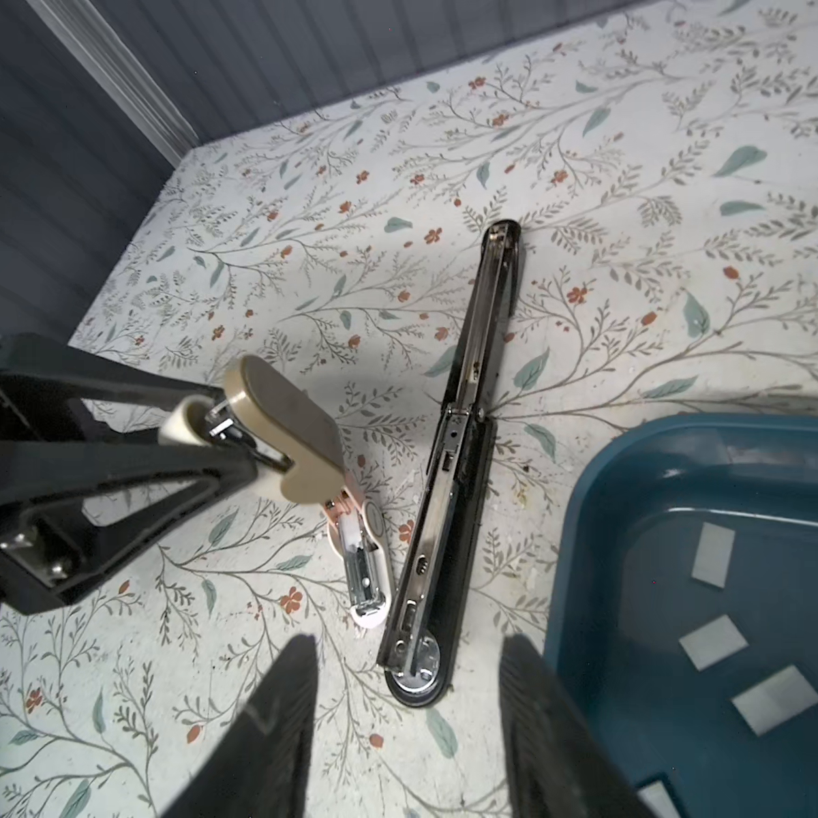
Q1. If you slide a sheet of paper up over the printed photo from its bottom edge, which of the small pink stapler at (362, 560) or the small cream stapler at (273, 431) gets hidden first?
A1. the small pink stapler

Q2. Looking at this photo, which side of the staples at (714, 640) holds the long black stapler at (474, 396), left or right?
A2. left

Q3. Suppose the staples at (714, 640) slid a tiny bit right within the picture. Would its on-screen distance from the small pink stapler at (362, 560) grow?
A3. yes

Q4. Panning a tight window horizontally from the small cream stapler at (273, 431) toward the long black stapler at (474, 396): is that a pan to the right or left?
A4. right

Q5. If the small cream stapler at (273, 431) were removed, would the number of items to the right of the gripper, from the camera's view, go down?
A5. no

